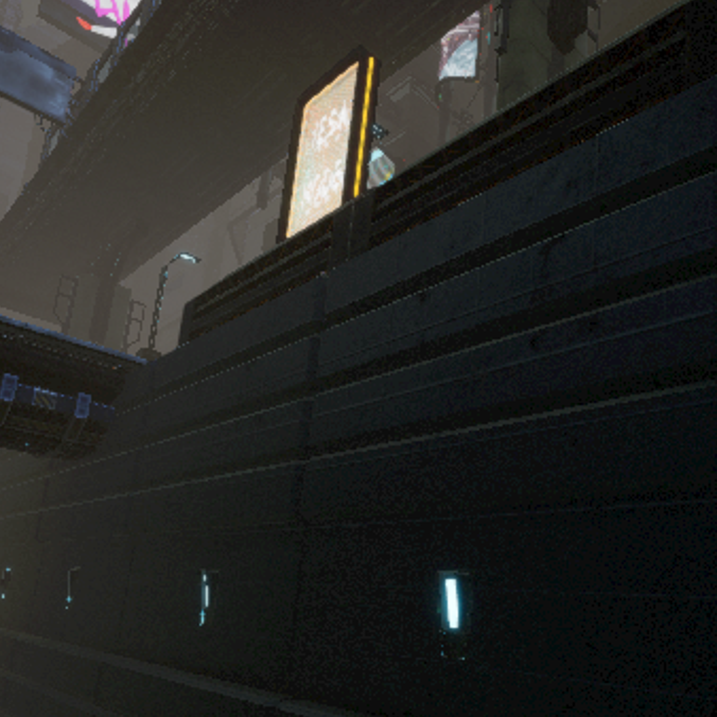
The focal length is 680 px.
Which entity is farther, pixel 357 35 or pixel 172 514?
pixel 357 35

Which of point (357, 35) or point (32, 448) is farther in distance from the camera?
point (357, 35)

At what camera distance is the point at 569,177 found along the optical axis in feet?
22.9

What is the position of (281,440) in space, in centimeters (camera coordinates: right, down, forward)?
(-107, 121, 1004)

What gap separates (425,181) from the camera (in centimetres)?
990

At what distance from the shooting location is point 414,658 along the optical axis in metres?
6.87

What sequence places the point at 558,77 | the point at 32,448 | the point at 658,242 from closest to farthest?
the point at 658,242, the point at 558,77, the point at 32,448

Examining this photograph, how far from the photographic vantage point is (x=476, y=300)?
754 centimetres

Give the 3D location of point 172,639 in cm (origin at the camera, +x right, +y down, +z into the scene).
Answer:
(-308, 472, 1144)

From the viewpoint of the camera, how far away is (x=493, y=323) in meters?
7.24

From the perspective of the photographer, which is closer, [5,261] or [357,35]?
[357,35]

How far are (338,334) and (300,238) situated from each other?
10.8 ft

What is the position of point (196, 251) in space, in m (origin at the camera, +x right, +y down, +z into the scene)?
(-12.70, -8.21, 61.36)

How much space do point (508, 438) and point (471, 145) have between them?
14.8 feet

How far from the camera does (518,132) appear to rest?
8.60m

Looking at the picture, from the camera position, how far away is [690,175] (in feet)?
19.5

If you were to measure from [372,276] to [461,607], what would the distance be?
4.64 m

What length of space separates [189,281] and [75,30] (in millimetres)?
18146

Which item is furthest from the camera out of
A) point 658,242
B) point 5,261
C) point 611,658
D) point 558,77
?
point 5,261

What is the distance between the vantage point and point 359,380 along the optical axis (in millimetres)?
9279

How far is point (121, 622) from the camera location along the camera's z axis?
13383mm

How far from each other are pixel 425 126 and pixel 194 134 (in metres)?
11.6

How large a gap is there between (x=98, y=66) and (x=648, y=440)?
30.4 meters
